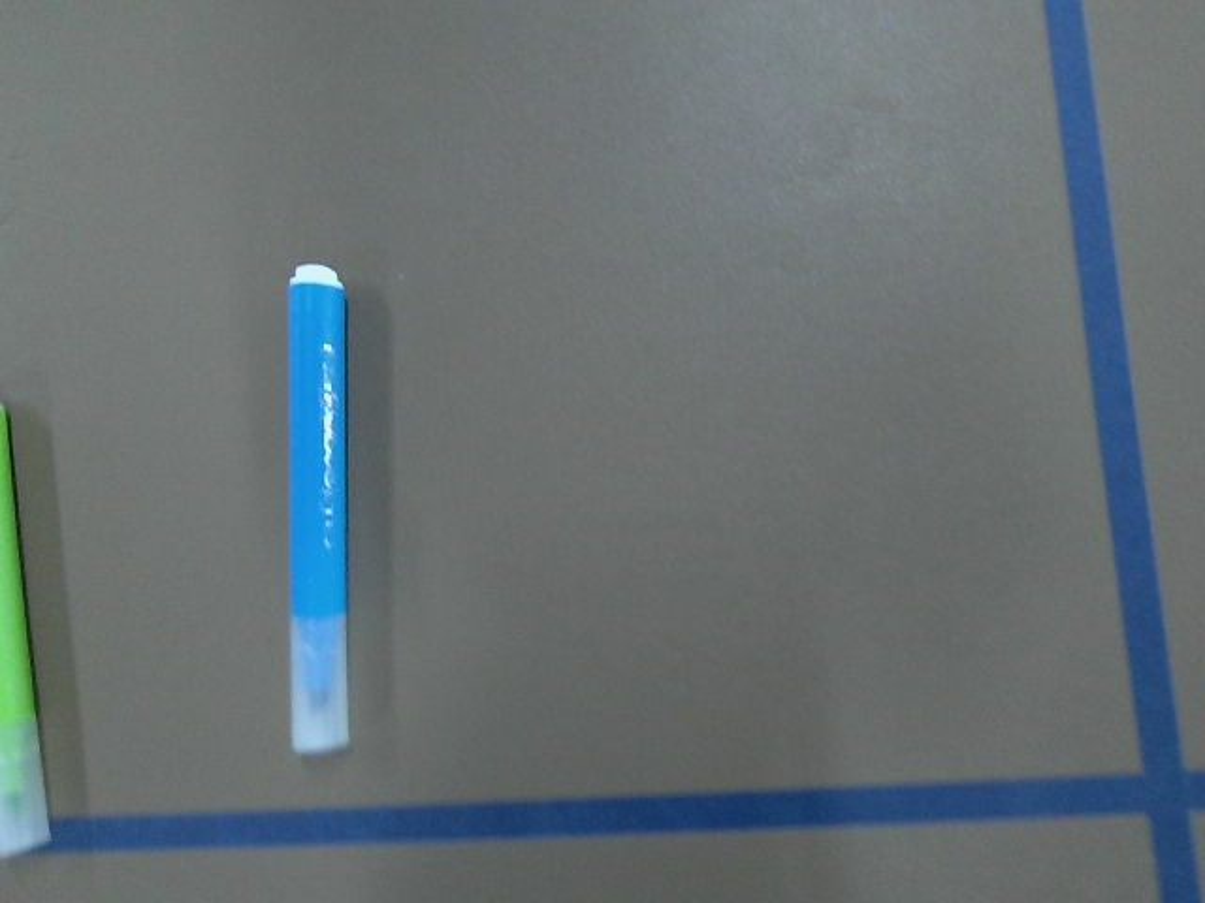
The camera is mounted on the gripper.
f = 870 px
[request] the depth at the blue pen, in millimetres?
[reply] 236 millimetres
[request] How wide is the blue pen where the fingers would close on it, in millimetres?
[reply] 14 millimetres
[request] Tell me the actual length of the blue pen. Report lengths in millimetres.
[reply] 133 millimetres
